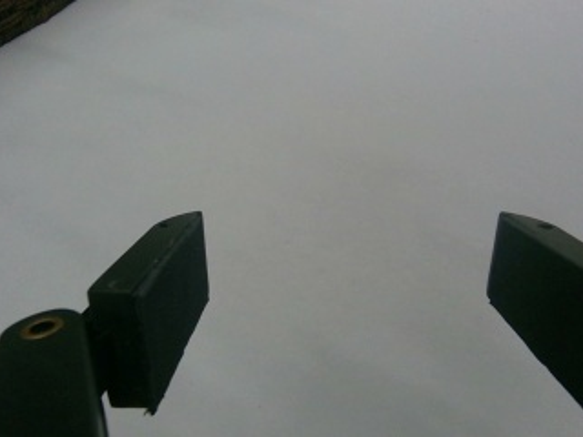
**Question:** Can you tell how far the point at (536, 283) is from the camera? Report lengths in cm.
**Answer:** Approx. 8.0 cm.

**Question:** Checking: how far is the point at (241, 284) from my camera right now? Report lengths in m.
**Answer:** Approx. 0.195 m.

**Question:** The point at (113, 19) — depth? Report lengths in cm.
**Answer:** Approx. 33.9 cm.

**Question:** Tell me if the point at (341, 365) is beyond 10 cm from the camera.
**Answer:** Yes.

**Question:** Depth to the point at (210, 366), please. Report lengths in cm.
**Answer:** Approx. 17.6 cm.

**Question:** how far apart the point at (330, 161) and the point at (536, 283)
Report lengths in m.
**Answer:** Approx. 0.159 m.

